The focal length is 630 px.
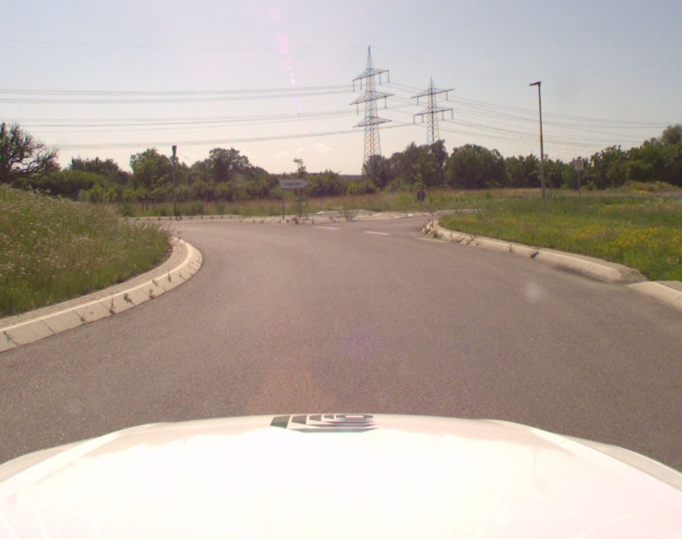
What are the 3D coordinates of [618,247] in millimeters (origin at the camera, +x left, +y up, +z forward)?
(-4792, 431, 11150)

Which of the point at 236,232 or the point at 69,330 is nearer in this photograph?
the point at 69,330

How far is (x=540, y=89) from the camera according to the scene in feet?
102

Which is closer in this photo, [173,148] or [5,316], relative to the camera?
[5,316]

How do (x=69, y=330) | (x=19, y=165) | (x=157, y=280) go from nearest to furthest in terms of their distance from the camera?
(x=69, y=330)
(x=157, y=280)
(x=19, y=165)

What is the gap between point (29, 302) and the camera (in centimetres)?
712

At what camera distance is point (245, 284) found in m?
9.57

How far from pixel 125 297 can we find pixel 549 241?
8760mm

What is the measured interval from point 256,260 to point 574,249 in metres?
6.26

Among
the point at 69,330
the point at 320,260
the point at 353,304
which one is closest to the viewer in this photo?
the point at 69,330

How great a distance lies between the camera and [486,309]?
7.61 metres

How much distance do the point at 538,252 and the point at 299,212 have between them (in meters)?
17.3

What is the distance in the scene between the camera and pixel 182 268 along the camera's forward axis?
1034cm

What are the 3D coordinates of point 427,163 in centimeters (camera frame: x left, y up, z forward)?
(-672, 828, 4901)

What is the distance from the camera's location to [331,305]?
7880mm

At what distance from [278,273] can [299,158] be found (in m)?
31.6

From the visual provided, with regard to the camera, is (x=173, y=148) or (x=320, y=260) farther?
(x=173, y=148)

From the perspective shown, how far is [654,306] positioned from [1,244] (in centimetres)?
899

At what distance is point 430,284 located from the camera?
371 inches

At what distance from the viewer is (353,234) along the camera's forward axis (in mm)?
18628

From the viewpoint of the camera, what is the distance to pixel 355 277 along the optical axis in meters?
10.2

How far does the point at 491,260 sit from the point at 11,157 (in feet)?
196

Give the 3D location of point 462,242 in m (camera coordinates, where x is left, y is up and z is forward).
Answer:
(-2.98, 0.70, 15.66)
